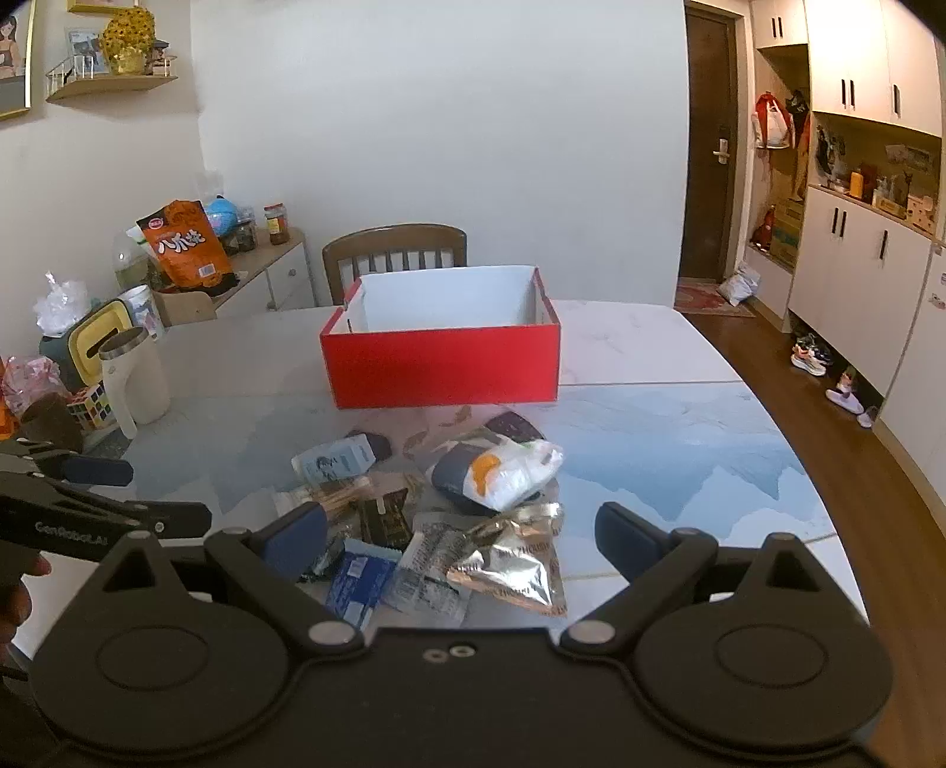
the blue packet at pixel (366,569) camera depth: 33 cm.
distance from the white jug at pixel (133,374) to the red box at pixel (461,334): 48 cm.
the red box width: 28 cm.
